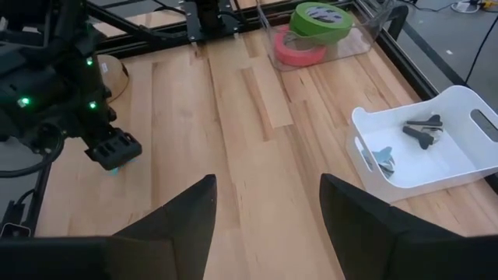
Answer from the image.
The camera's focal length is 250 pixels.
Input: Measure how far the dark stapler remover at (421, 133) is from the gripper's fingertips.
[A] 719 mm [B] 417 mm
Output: B
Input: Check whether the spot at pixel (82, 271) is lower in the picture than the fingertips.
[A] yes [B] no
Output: A
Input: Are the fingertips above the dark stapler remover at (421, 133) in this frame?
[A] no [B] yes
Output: A
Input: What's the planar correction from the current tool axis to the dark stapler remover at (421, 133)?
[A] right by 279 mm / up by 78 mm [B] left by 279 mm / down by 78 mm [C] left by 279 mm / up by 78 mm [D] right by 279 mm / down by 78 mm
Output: D
